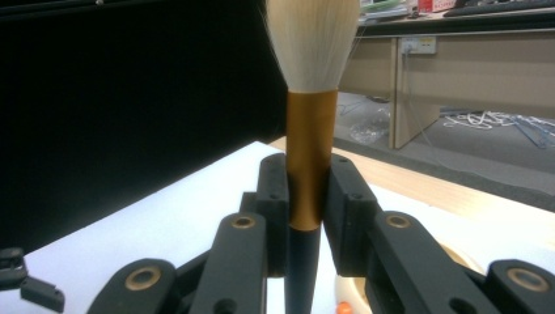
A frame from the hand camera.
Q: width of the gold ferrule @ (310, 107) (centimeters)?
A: Maybe 1.4 cm.
